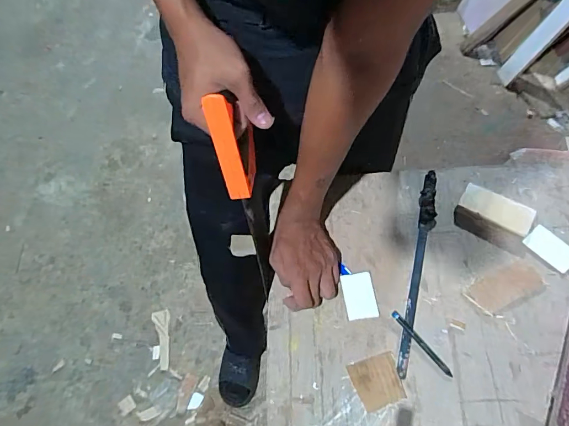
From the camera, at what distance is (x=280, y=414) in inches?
19.06

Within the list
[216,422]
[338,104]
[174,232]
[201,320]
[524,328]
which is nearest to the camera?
[338,104]

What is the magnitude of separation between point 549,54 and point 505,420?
1.66m

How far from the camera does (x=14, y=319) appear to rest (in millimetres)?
1273

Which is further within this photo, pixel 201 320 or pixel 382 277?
pixel 201 320

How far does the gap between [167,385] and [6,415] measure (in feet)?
1.51

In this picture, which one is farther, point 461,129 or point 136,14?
point 136,14

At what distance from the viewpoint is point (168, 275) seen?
1.32 metres

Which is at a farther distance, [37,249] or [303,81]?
[37,249]

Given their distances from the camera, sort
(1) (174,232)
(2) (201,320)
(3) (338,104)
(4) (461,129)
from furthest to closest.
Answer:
(4) (461,129), (1) (174,232), (2) (201,320), (3) (338,104)

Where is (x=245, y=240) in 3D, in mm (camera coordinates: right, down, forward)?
(-58, 41, 587)

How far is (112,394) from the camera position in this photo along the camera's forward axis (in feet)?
3.74

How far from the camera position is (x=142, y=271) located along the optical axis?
134.1 centimetres

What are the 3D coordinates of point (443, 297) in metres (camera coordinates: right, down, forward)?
(0.219, 0.117, 0.536)

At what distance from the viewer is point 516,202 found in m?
0.57

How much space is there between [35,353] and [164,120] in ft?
3.22

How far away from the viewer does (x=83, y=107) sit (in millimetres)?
1719

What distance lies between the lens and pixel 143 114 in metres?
1.69

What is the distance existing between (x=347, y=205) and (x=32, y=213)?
53.71 inches

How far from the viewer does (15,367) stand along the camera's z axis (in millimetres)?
1196

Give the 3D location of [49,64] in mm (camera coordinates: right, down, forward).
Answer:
(-1103, -697, 1834)

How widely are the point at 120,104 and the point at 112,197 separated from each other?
493 millimetres

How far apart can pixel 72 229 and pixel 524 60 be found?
1.86 metres
